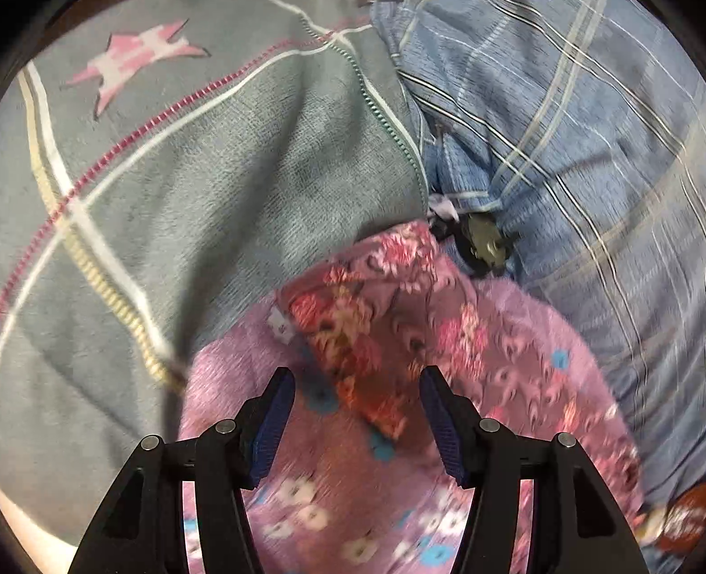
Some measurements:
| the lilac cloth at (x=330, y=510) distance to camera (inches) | 5 |
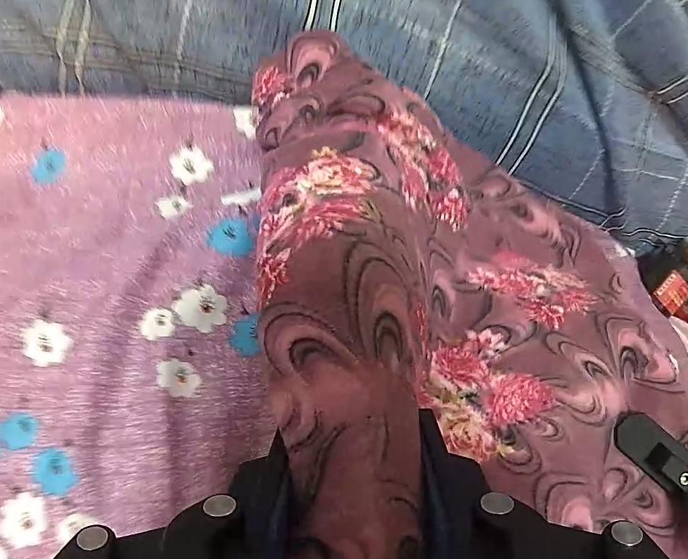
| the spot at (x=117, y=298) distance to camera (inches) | 8 |
